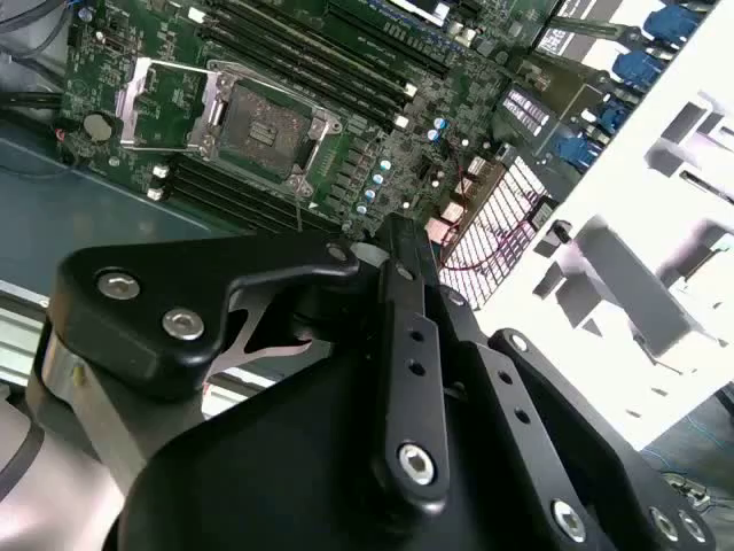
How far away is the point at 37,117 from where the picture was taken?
35.6cm

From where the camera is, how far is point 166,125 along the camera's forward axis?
339 mm

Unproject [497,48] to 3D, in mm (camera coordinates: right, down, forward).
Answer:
(89, -150, 303)

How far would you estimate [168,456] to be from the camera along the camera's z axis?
0.057m

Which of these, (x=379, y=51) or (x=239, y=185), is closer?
(x=379, y=51)

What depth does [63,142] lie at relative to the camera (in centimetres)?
34.6

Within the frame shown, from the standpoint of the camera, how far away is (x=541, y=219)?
0.212m

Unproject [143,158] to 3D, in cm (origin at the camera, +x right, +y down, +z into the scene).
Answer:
(-17.3, -8.9, 35.3)

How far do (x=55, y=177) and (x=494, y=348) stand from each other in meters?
0.358

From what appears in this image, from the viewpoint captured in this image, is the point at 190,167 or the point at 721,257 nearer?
the point at 190,167

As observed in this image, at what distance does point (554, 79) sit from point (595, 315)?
0.265 m

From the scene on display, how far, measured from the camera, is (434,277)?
13.0 centimetres

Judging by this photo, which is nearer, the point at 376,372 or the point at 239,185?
the point at 376,372

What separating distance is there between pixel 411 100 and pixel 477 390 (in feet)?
0.884

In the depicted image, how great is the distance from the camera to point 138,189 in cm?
36.7

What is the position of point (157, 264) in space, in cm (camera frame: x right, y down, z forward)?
(-3.7, -0.2, 8.2)

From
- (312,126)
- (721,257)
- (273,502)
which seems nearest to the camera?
(273,502)

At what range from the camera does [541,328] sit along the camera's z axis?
451 millimetres

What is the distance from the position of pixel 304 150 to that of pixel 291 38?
77 mm

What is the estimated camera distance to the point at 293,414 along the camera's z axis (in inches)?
2.79

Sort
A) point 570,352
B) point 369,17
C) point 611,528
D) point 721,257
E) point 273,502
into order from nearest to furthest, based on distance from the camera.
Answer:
point 273,502 → point 611,528 → point 369,17 → point 721,257 → point 570,352

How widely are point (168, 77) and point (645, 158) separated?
36.4cm

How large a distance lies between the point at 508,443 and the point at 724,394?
137.0 cm
